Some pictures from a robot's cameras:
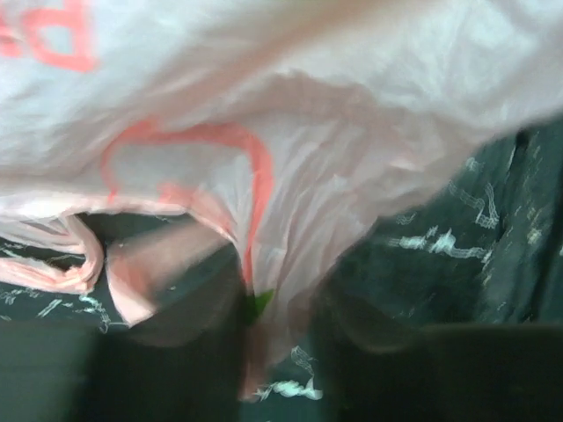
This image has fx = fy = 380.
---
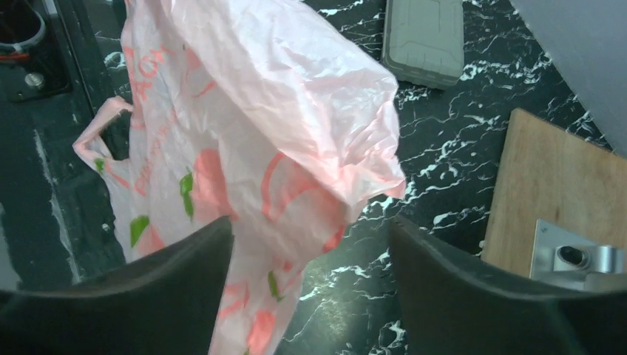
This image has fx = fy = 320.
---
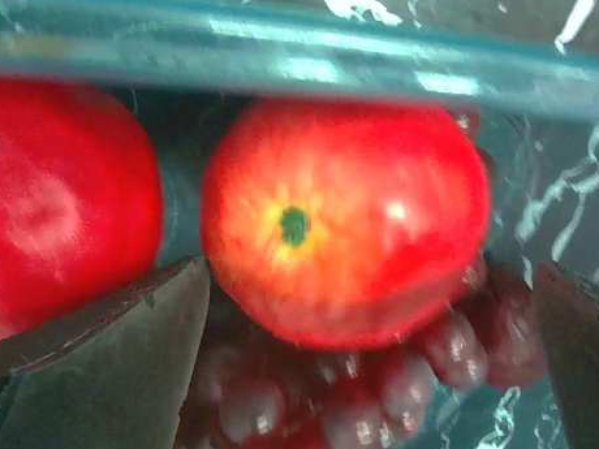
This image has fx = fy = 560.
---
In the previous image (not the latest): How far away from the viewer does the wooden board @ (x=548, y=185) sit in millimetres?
479 millimeters.

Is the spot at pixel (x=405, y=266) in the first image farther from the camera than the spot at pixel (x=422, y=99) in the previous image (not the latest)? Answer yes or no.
No.

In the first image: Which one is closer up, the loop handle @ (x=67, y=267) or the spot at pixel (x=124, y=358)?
The spot at pixel (x=124, y=358).

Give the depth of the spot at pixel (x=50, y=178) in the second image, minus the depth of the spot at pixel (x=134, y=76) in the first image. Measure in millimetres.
209 millimeters.

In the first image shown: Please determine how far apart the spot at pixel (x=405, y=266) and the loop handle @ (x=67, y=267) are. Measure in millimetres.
188 millimeters.

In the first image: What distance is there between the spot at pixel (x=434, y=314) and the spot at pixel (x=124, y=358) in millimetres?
192 millimeters.

